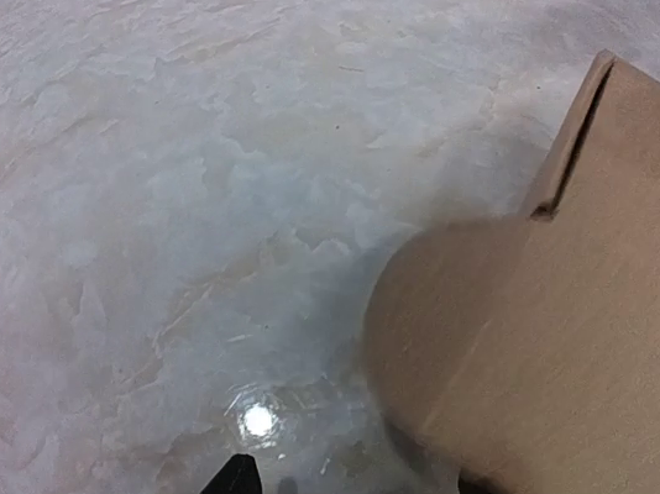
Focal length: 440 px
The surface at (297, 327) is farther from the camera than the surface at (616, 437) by 60 millimetres.
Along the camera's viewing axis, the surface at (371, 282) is 154 millimetres out.
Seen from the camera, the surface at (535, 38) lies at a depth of 240 millimetres.
